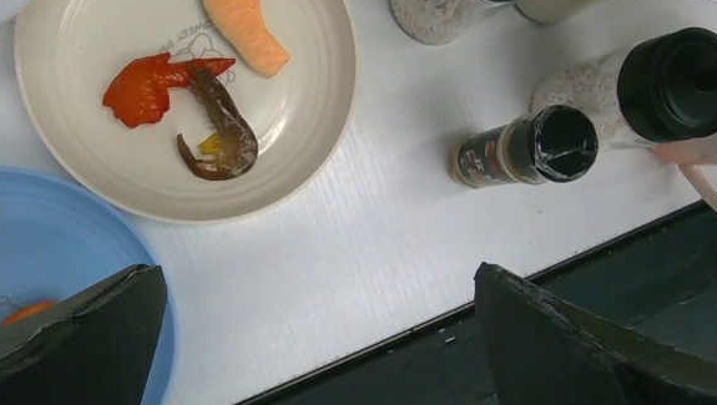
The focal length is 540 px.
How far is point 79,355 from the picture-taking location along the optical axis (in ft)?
0.313

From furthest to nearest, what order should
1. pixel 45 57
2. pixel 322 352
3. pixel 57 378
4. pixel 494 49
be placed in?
pixel 494 49, pixel 322 352, pixel 45 57, pixel 57 378

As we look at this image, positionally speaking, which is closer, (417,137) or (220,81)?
(220,81)

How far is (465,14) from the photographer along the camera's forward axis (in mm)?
321

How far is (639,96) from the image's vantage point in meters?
0.311

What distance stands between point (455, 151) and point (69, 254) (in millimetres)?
259

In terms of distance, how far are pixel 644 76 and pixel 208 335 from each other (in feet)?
0.983

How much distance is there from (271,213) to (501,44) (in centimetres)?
20.6

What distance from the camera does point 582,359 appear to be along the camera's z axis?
8.9cm

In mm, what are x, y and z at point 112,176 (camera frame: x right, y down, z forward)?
(-148, -16, 317)

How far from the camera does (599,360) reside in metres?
0.084

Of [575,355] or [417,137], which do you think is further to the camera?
[417,137]

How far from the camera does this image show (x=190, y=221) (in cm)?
31.8

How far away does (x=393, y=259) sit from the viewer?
14.87 inches

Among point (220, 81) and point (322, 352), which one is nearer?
point (220, 81)

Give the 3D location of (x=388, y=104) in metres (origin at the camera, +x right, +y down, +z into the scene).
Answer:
(0.020, -0.068, 0.375)

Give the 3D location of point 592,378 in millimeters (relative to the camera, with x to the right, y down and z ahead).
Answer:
(36, 27, 86)

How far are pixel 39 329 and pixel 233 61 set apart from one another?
0.890 ft

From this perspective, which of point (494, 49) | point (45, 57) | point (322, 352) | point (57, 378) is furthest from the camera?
point (494, 49)

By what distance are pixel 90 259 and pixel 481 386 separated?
0.931 ft

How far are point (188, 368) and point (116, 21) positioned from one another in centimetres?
22.1

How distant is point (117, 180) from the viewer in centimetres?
31.8

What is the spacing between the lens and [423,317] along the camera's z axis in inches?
15.13
